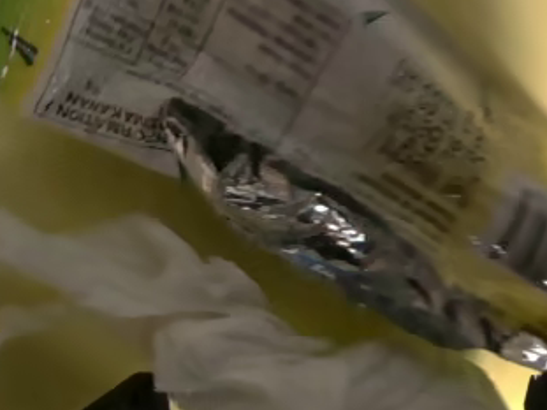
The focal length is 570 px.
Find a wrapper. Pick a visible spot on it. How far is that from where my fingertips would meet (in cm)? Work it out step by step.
Where the fingertips would meet: pixel (338, 402), depth ≈ 9.5 cm
Wrapper: pixel (208, 41), depth ≈ 8.3 cm
Forward = object depth - fingertip depth = 8.3 - 9.5 = -1.2 cm
Right of the fingertips ≈ -1.9 cm
Down from the fingertips ≈ -5.7 cm
Total distance = √(forward² + right² + down²) = √((-1.2)² + (-1.9)² + (-5.7)²) = 6.1 cm
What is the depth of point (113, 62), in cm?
8.3
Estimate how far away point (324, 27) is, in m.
0.09
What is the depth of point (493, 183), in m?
0.09
